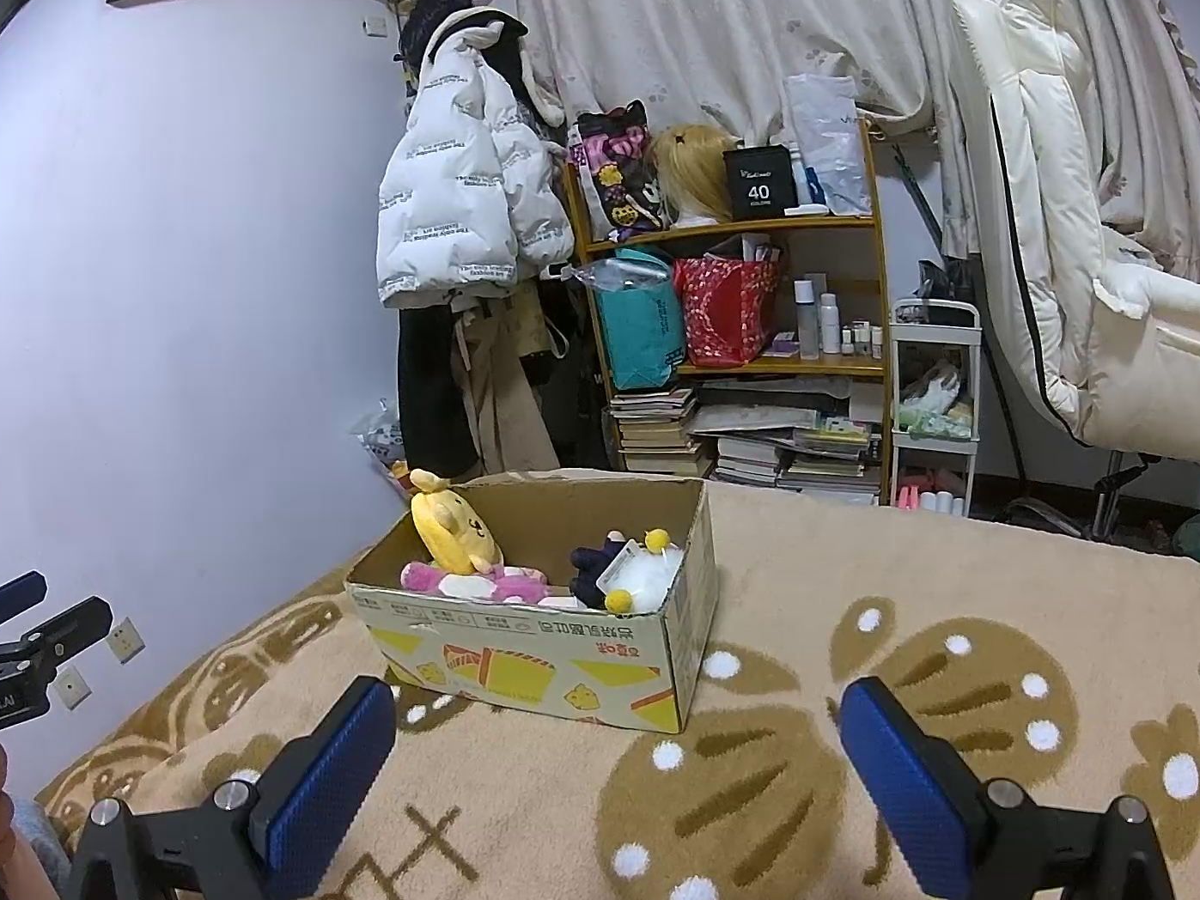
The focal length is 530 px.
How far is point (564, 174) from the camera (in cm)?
103.6
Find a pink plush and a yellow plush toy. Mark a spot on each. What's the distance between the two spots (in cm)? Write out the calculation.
Pink plush: pixel (502, 584), depth ≈ 39.7 cm
Yellow plush toy: pixel (450, 526), depth ≈ 39.7 cm
Gap across the image ≈ 6.1 cm
Depth gap = 39.7 - 39.7 = 0.0 cm
Straight-line distance = sqrt(gap across the image^2 + depth gap^2) = sqrt(6.1^2 + 0.0^2) = 6.1 cm
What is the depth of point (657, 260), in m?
1.087
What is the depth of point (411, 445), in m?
1.278
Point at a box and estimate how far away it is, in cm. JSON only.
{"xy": [618, 670], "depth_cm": 30.6}
